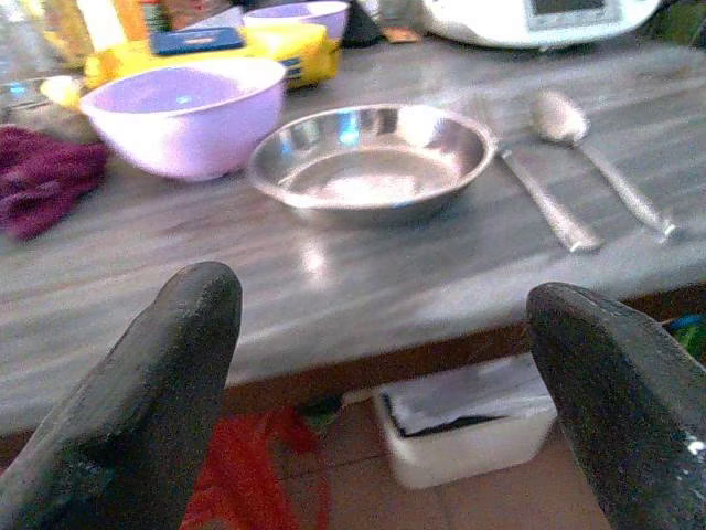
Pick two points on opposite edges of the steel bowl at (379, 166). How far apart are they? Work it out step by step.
True span: about 14.7 cm
Endpoints: (248, 166), (488, 166)
Span in pixels = 488 - 248 = 240 px
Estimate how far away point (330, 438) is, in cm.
94.2
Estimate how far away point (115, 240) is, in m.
0.28
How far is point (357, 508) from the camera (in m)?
0.83
